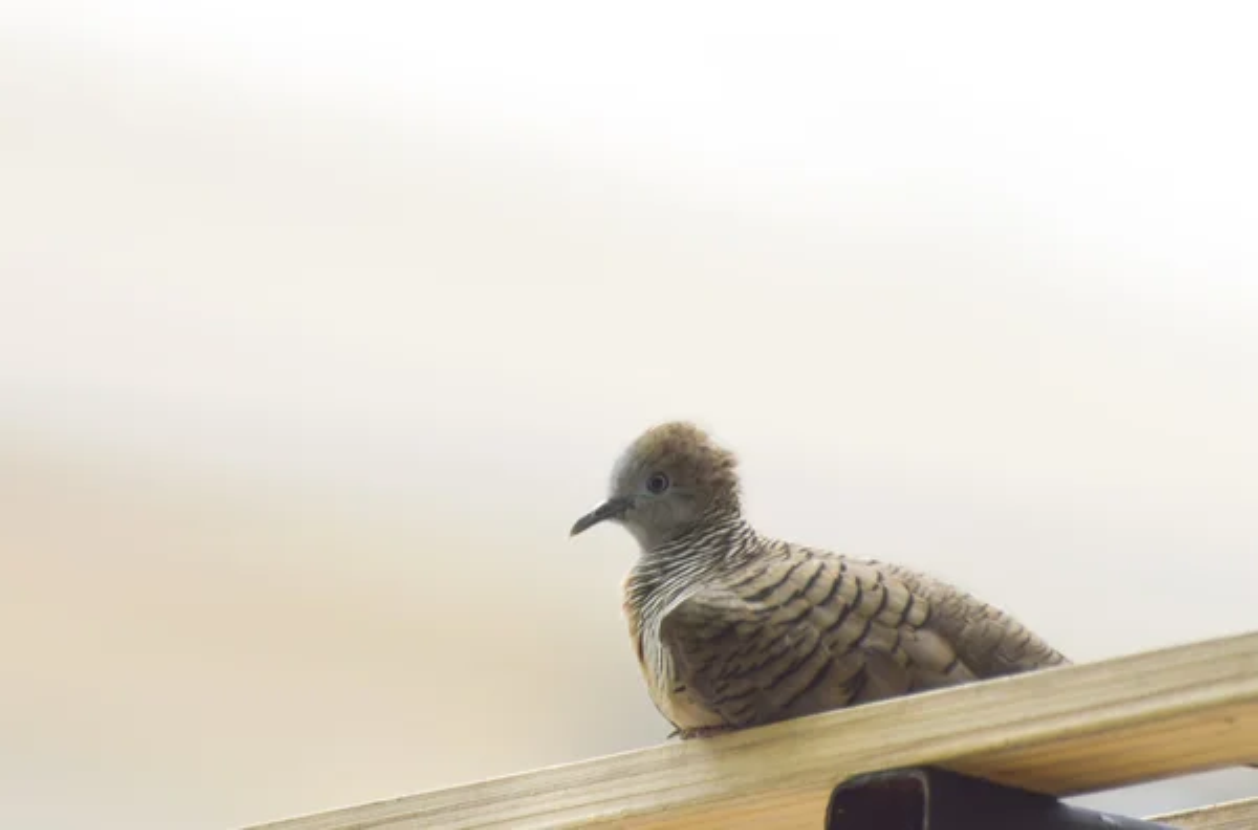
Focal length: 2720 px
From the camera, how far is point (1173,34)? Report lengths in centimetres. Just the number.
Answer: 102.7
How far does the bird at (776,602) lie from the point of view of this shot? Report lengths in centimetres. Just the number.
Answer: 72.8
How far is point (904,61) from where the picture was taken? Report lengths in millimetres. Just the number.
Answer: 1048
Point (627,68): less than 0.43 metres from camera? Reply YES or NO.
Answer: NO.
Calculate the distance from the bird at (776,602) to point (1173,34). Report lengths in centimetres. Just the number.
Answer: 39.3
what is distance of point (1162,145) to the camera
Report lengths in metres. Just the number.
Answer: 1.047
